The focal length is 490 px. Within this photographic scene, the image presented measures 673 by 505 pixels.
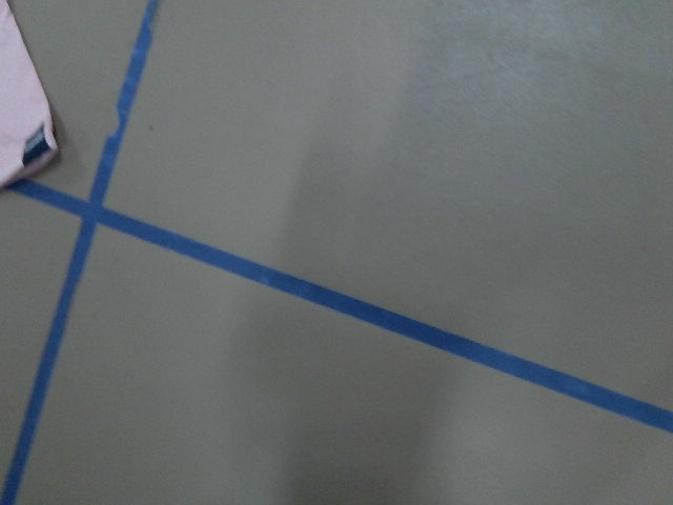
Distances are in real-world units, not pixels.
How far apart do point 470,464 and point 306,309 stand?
0.387 feet

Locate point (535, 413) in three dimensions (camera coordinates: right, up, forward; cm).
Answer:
(10.1, -8.3, 24.8)

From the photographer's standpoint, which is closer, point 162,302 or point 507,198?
point 507,198

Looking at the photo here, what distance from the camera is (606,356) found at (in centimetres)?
24.3

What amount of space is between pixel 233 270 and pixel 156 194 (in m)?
0.064

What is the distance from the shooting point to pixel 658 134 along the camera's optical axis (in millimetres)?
239

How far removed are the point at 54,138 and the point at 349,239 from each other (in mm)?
186

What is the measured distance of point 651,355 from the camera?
0.240 m

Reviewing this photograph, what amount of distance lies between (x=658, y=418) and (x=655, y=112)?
0.152 meters

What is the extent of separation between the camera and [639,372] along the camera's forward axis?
0.240 m

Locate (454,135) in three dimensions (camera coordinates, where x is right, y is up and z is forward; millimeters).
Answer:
(61, 61, 254)

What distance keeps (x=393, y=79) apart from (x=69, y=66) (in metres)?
0.192

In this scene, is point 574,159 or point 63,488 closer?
point 574,159

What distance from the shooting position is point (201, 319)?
10.80 inches

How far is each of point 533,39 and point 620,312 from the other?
145mm

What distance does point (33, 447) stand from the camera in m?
0.289

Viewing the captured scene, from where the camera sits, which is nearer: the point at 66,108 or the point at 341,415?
the point at 341,415

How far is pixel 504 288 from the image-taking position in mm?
250

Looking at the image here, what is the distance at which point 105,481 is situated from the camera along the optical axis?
11.08 inches

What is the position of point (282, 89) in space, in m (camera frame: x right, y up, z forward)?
(-0.031, 0.089, 0.269)

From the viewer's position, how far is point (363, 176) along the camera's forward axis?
26.2cm
